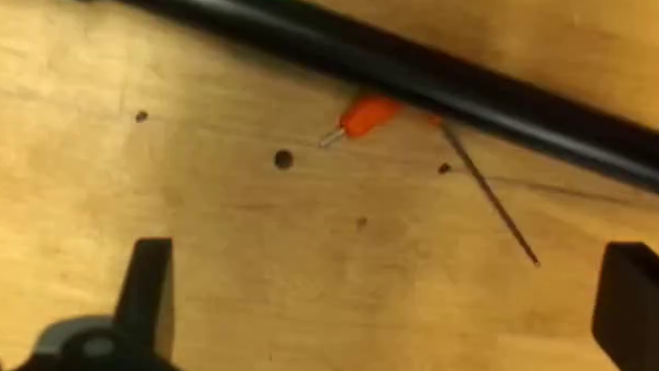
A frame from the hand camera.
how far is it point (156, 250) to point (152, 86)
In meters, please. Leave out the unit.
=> 0.228
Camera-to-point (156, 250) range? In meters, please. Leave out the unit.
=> 0.147
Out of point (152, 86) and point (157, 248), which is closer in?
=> point (157, 248)
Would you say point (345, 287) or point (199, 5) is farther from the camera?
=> point (345, 287)
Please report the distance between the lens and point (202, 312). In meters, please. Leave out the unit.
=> 0.383
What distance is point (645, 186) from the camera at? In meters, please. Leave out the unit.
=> 0.374
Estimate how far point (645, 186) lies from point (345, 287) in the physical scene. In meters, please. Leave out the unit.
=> 0.142
